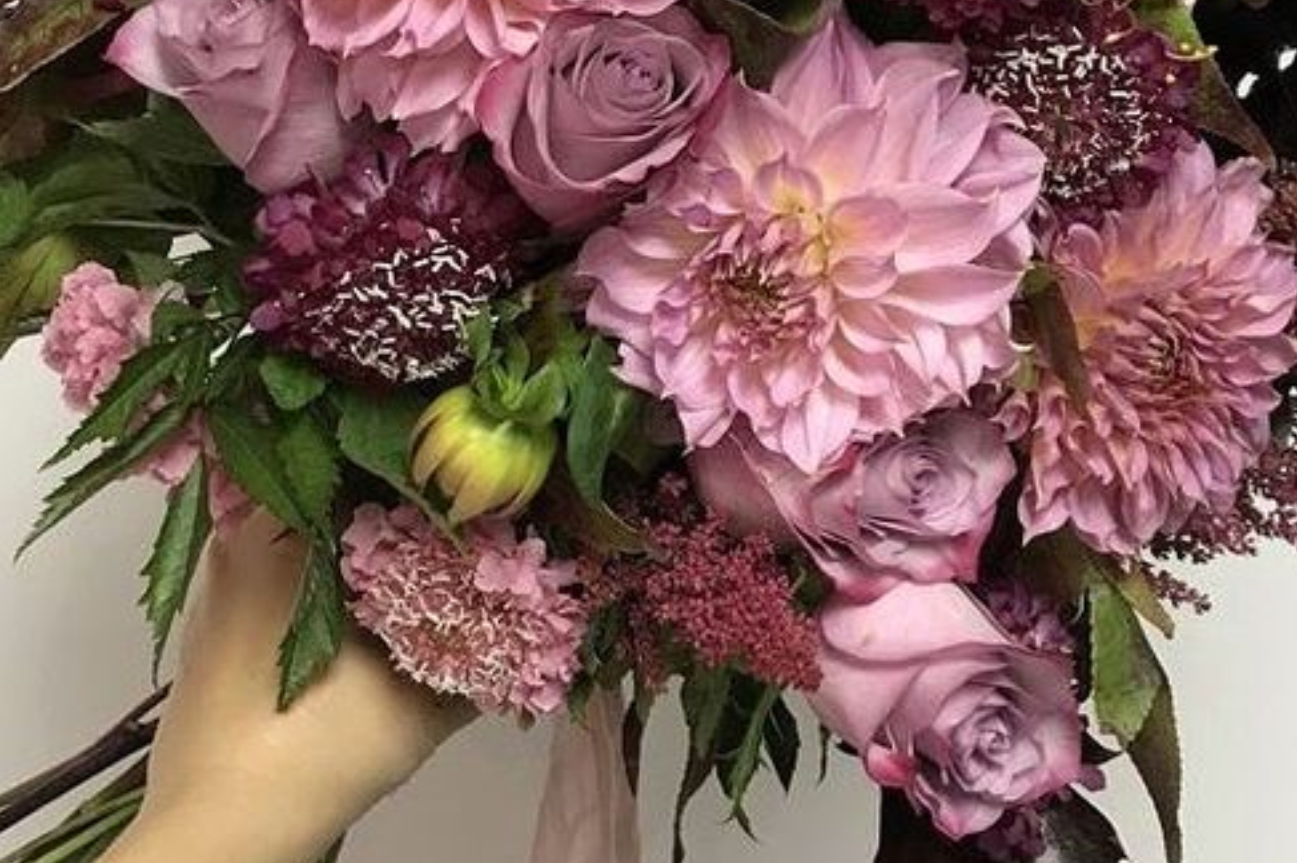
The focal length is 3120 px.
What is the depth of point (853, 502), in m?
0.72
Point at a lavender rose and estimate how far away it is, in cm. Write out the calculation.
Position in the image: (874, 502)
Edge pixels: (707, 502), (1002, 494)
Size in the image = sqrt((1002 - 707)**2 + (502 - 494)**2) = 295 px
Actual size ~ 6.9 cm
Distance from the camera = focal length * actual size / size in the image = 3120 * 6.9 / 295 = 73.0 cm
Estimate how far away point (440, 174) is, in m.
0.71
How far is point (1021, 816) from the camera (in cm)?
74.3
